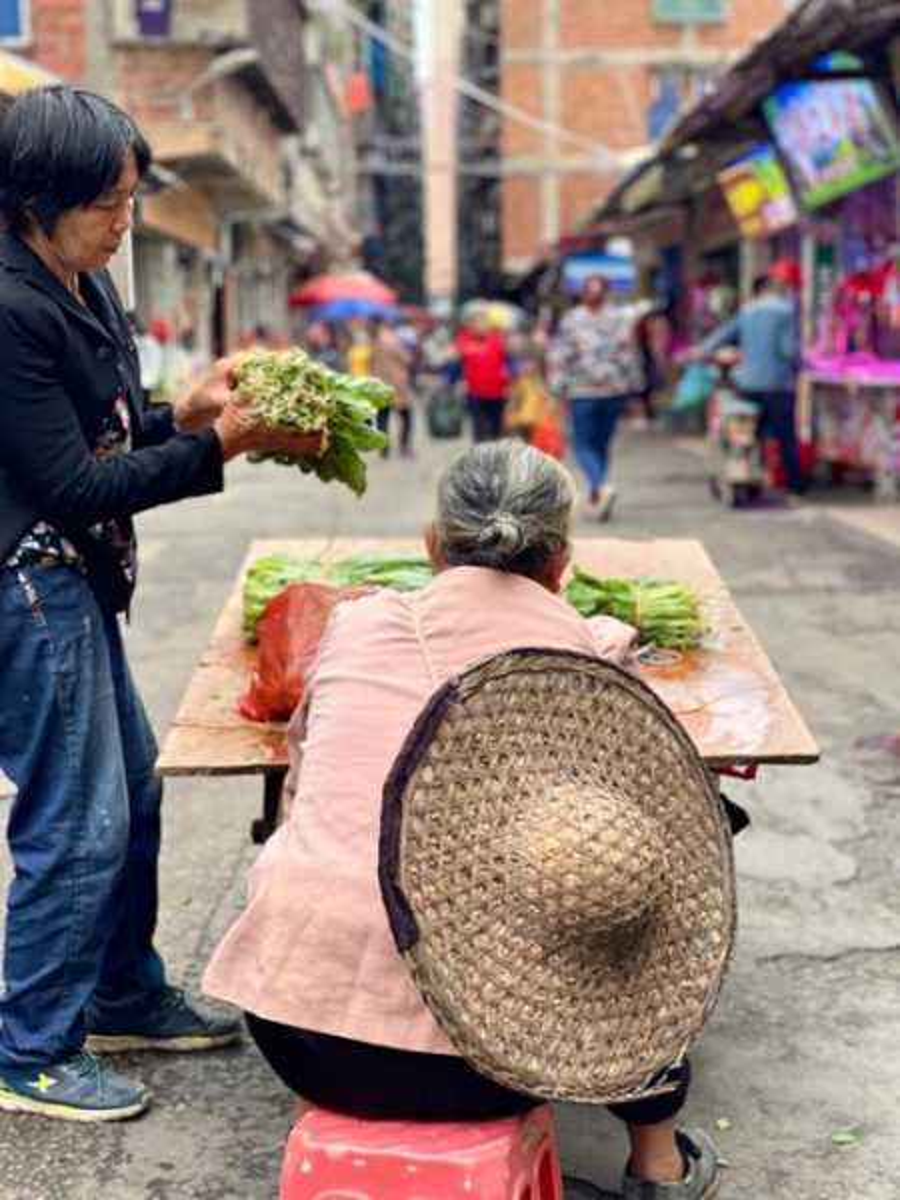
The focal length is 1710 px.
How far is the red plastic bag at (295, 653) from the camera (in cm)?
338.3
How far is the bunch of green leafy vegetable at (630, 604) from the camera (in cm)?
386.7
